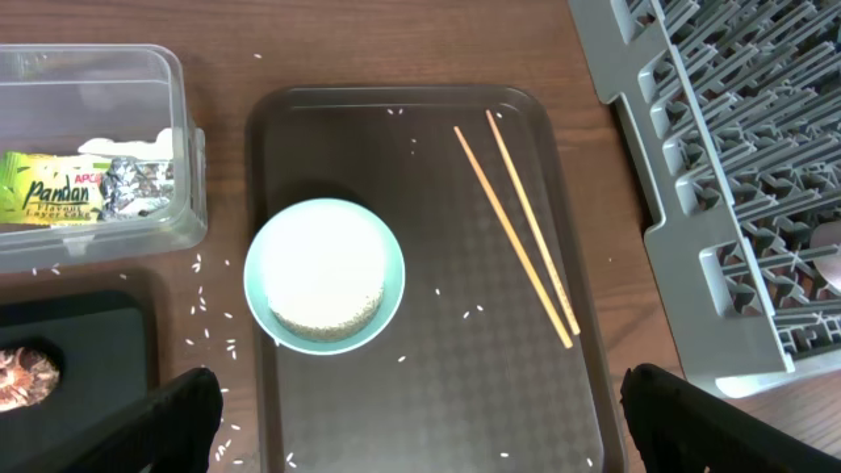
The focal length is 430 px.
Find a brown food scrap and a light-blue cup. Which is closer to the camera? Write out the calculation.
Brown food scrap: pixel (20, 376), depth ≈ 28.9 cm
Light-blue cup: pixel (323, 275), depth ≈ 35.5 cm
Depths: 28.9 < 35.5
Answer: brown food scrap
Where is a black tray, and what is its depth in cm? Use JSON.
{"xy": [79, 327], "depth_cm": 32.0}
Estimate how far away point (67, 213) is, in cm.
32.0
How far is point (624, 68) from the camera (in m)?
0.448
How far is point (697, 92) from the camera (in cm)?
49.4
